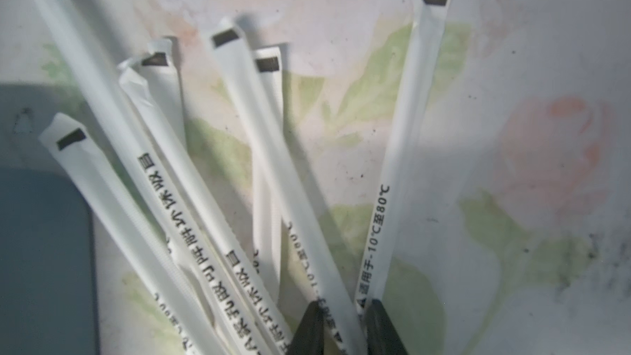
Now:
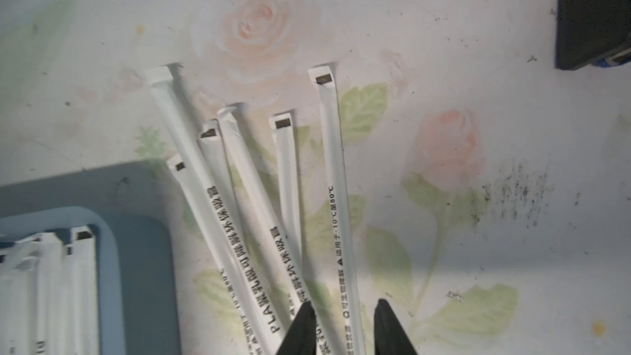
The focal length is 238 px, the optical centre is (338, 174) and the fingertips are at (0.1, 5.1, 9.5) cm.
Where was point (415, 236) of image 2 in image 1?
[462, 288]
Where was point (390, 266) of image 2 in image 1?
[413, 323]
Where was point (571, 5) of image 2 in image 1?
out of view
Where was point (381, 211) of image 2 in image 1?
[417, 239]
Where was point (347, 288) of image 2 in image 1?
[348, 343]
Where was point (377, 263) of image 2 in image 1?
[395, 314]
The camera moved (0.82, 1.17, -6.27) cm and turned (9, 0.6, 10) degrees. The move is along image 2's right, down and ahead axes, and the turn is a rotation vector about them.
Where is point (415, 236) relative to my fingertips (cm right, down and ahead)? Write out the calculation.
Same point in image 1: (462, 288)
Lens distortion: small
With the camera's turn undone = (462, 288) rotated by (-9, -0.6, -10) degrees = (492, 311)
Shift in x = 492 - 415 = 77 px
Pixels from centre = 492 - 338 = 154 px
Depth = (focal length * move right - pixels from centre * move ahead) / shift = (238 * 0.82 - 154 * (-6.27)) / 77 = (195.16 - (-965.58)) / 77 = 1160.74 / 77 = 15.1 cm
Right of the camera: about 4.9 cm
Down from the camera: about 3.7 cm
Offset = (right, down, depth) - fingertips = (4.9, 3.7, 15.1) - (0.1, 5.1, 9.5) = (4.8, -1.4, 5.6) cm
Would closing now pinch that exact spot? no
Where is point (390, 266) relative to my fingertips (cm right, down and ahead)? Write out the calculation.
Same point in image 1: (413, 323)
Lens distortion: small
With the camera's turn undone = (413, 323) rotated by (-9, -0.6, -10) degrees = (450, 362)
Shift in y = 362 - 266 = 96 px
Pixels from centre = 362 - 174 = 188 px
Depth = (focal length * move down - pixels from centre * move ahead) / shift = (238 * 1.17 - 188 * (-6.27)) / 96 = (278.46 - (-1178.76)) / 96 = 1457.22 / 96 = 15.2 cm
Right of the camera: about 3.3 cm
Down from the camera: about 5.5 cm
Offset = (right, down, depth) - fingertips = (3.3, 5.5, 15.2) - (0.1, 5.1, 9.5) = (3.2, 0.4, 5.7) cm
Would closing now pinch that exact spot? no
